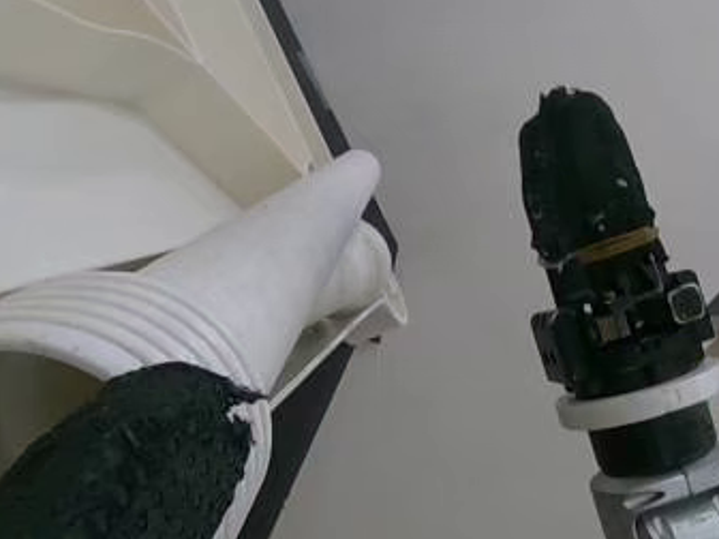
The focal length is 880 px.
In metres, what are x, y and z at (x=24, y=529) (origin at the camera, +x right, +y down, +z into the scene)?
(-0.025, 0.020, 0.066)

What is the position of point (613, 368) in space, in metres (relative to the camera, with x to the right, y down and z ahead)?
(0.092, 0.036, 0.306)

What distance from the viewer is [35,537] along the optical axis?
0.07 meters

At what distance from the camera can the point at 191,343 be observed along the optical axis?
0.12m

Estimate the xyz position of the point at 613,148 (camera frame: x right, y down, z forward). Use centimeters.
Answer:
(9.5, -4.5, 32.0)

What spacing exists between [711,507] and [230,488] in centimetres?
25.9

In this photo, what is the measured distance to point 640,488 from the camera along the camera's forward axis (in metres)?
0.30

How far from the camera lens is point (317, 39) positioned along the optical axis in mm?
793

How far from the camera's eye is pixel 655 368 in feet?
0.98

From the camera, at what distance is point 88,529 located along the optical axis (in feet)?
0.23

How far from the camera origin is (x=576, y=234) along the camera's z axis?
315mm

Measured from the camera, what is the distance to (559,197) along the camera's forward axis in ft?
1.05

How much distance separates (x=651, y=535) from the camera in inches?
11.82
